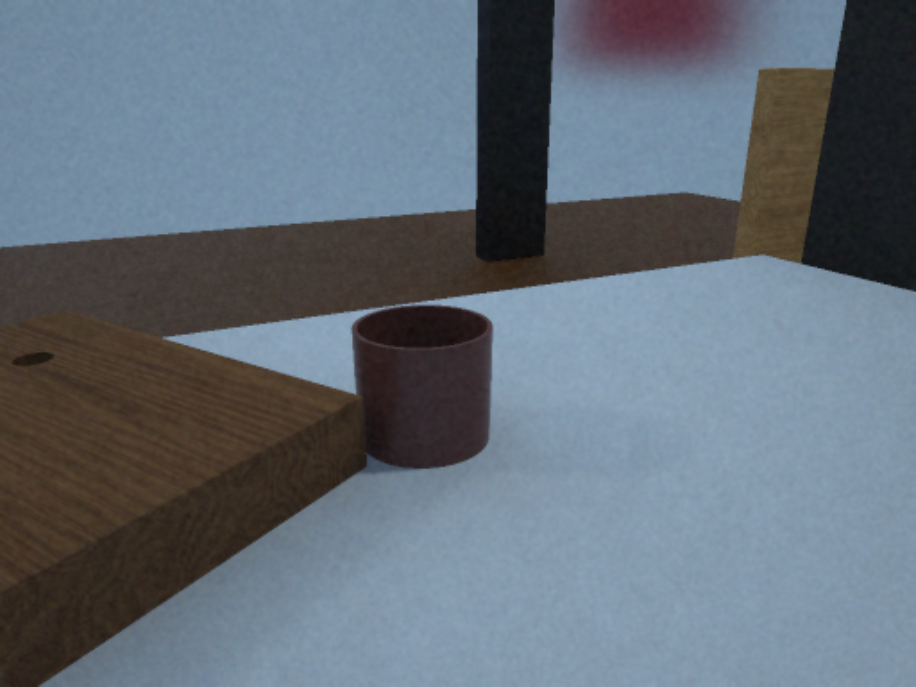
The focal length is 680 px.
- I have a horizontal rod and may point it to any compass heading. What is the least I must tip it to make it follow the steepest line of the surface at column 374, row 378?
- Roughly 89 deg.
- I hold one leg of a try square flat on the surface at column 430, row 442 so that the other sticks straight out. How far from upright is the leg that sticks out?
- Roughly 89 deg.
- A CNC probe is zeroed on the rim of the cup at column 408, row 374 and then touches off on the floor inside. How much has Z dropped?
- Roughly 5 centimeters.
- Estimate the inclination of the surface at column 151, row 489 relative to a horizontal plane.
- Roughly 0 deg.
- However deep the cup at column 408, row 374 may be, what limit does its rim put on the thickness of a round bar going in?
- Roughly 6 centimeters.
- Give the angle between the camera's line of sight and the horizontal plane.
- Roughly 20 deg.
